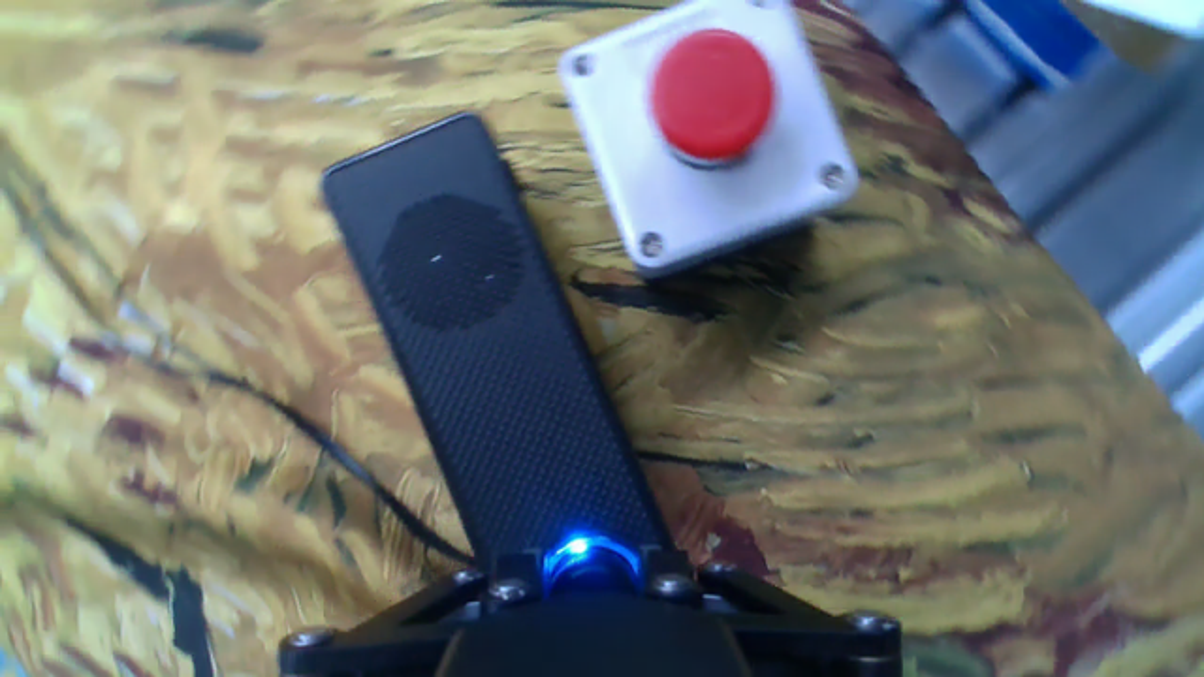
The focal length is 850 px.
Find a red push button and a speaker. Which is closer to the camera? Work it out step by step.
Red push button: at (712, 78), depth ≈ 22.3 cm
Speaker: at (516, 410), depth ≈ 26.7 cm
Compare the depths: 22.3 < 26.7
Answer: red push button
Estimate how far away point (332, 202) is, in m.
0.269
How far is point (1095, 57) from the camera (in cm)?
30.8
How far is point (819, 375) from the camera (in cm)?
31.3
